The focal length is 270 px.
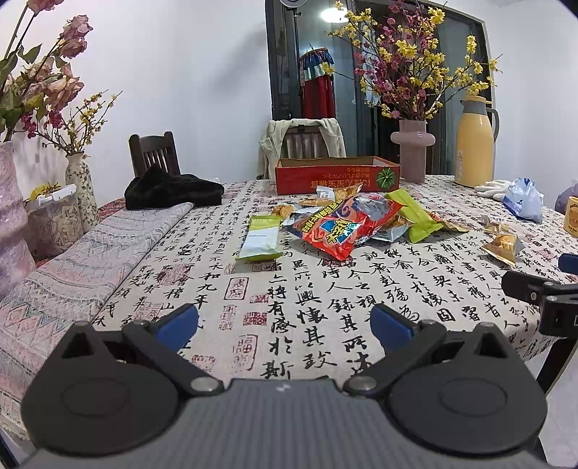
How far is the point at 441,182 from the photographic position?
0.77m

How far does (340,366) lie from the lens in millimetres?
180

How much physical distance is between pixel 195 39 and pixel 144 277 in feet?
6.68

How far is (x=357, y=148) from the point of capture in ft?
7.07

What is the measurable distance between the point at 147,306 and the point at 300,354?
17.3cm

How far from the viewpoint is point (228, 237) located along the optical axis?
0.42 metres

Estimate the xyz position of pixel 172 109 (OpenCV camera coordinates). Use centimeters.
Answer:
(-63.4, -73.1, 130.0)

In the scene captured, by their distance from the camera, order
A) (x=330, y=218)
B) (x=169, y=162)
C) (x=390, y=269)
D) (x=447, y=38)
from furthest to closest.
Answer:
1. (x=447, y=38)
2. (x=169, y=162)
3. (x=330, y=218)
4. (x=390, y=269)

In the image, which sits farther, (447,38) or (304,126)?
(447,38)

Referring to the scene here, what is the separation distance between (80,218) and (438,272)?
2.262 ft

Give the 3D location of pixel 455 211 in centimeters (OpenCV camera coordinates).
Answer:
(36.2, -6.0, 49.0)

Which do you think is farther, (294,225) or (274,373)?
(294,225)

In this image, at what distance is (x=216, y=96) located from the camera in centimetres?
177.7

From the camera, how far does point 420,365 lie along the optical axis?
0.07 m

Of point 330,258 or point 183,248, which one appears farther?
point 183,248

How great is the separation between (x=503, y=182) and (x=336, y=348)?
2.481ft

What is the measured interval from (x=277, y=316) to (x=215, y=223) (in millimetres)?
301

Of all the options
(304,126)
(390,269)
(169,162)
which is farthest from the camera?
(304,126)

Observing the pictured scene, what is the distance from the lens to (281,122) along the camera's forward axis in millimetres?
1478

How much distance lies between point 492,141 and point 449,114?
6.229 feet

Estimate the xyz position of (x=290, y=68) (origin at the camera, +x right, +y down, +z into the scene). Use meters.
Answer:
(0.045, -1.351, 1.821)

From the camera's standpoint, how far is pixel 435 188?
0.69 meters

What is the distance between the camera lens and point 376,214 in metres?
0.38
